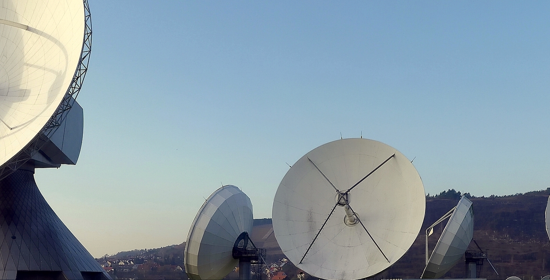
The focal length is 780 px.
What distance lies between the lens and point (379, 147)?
54635 millimetres

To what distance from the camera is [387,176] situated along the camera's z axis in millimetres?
54321

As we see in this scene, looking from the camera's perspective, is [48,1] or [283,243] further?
[283,243]

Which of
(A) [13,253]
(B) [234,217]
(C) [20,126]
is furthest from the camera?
(B) [234,217]

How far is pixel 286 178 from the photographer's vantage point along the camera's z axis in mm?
55297

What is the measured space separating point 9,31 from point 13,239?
665 inches

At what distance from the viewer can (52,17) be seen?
138 ft

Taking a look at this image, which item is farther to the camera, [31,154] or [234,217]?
[234,217]

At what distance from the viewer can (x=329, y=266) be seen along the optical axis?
177ft

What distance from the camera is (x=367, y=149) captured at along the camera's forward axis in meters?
54.8

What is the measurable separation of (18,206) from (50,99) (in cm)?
1772

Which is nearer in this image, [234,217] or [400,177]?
[400,177]

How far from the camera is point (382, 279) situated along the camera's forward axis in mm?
67502

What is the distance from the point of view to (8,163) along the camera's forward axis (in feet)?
137

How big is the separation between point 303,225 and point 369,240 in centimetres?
455

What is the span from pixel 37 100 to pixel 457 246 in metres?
38.8

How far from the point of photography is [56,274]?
5508cm

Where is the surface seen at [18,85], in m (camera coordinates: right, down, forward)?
(-14.26, -3.02, 42.75)

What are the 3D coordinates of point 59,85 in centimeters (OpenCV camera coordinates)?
(-1138, -285, 4059)

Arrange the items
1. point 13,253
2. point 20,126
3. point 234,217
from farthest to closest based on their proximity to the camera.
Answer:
point 234,217 > point 13,253 > point 20,126

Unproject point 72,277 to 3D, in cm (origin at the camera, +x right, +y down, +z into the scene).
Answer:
(-1411, 958, 5462)

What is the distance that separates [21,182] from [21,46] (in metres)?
16.2

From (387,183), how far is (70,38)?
24.3 meters
